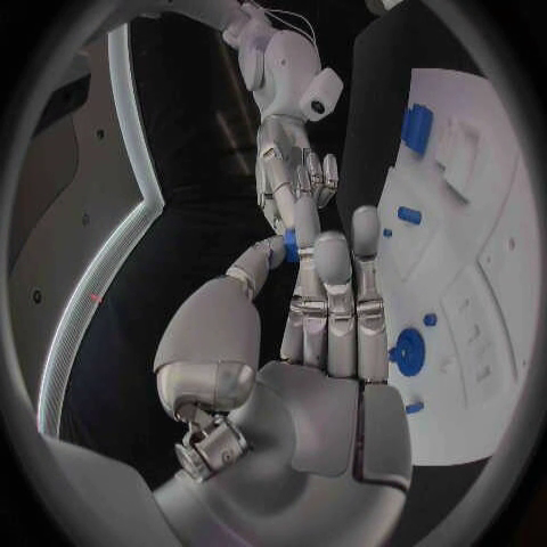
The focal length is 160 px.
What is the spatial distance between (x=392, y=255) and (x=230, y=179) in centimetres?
121.3

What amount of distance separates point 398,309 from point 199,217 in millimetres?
1357

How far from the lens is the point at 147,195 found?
3.368 ft

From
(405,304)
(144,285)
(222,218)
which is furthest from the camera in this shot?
(222,218)

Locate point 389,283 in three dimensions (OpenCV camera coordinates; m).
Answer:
(0.206, 0.014, 0.239)

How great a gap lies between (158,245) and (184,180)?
508 mm

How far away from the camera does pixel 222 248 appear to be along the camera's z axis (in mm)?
1004

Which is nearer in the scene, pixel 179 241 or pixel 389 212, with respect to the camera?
pixel 389 212

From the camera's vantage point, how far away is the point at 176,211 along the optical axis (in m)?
1.246

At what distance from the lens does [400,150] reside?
7.54 inches

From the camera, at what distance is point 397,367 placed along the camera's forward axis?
19.9 cm

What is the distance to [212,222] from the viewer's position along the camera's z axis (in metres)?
1.140

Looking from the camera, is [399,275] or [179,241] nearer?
[399,275]

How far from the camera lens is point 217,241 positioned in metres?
1.041

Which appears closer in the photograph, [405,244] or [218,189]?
[405,244]

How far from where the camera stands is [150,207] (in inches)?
43.66

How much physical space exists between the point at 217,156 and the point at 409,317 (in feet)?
4.240

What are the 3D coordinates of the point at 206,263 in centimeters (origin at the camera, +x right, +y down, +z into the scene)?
(-44.8, -5.1, 94.3)

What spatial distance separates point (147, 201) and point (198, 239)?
669 mm

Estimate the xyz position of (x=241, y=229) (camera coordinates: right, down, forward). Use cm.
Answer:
(-25.6, -25.6, 109.2)

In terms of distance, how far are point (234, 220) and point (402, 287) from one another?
44.59 inches

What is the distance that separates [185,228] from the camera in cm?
112.4

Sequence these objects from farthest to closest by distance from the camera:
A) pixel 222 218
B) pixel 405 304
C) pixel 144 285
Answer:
pixel 222 218 → pixel 144 285 → pixel 405 304
